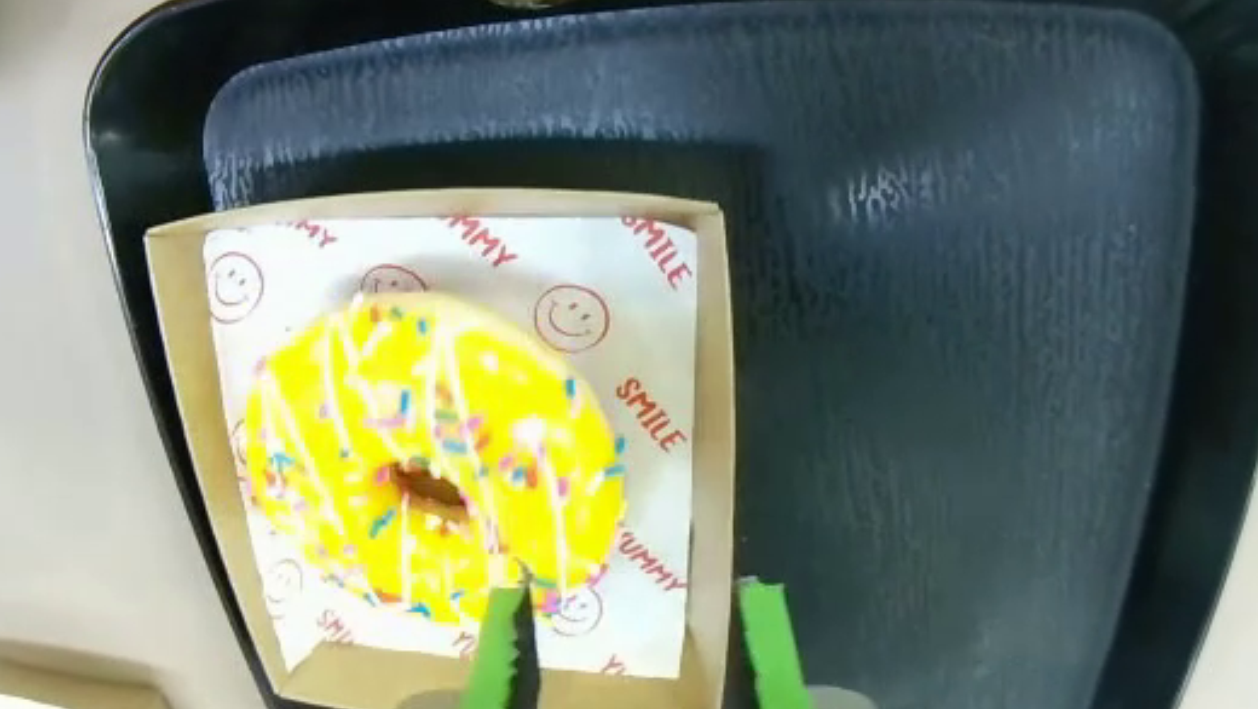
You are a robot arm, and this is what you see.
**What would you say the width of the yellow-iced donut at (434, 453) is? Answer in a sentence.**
Edge to edge, the yellow-iced donut at (434, 453) spans 9.0 centimetres.

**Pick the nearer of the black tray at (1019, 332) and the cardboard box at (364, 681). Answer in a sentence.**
Measured from the camera, the closer of the black tray at (1019, 332) and the cardboard box at (364, 681) is the black tray.

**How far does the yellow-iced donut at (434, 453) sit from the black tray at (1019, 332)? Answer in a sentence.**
distance from the black tray at (1019, 332) to the yellow-iced donut at (434, 453) is roughly 14.3 centimetres

